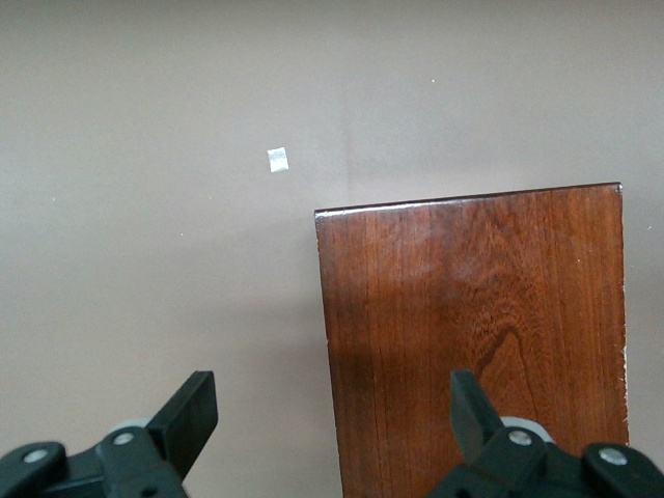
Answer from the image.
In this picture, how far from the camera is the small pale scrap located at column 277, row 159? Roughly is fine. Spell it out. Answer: fifty-four centimetres
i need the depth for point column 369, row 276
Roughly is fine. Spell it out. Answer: thirty-four centimetres
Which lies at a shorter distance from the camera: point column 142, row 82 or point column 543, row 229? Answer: point column 543, row 229
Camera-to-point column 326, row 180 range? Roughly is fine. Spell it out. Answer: fifty-four centimetres
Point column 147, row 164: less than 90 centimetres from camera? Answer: yep
